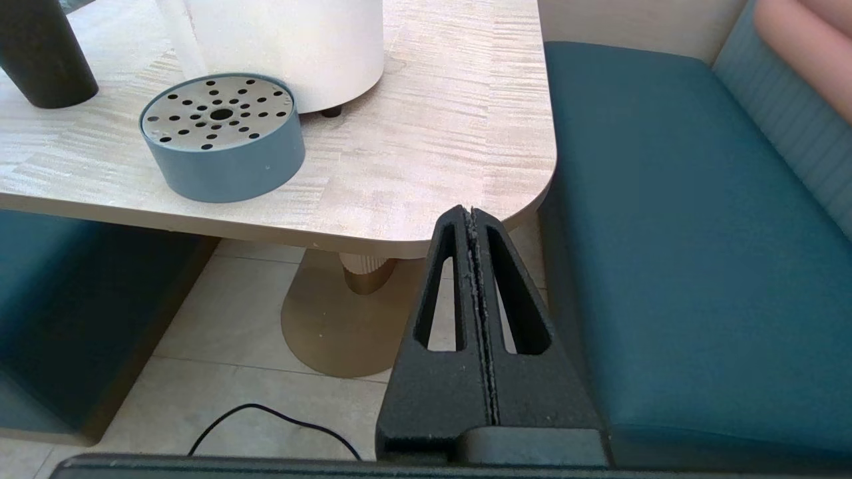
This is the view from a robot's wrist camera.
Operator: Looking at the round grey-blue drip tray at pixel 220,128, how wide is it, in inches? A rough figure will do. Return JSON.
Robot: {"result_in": 4}
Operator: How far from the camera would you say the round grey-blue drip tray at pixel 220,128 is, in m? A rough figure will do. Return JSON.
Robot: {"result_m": 0.33}
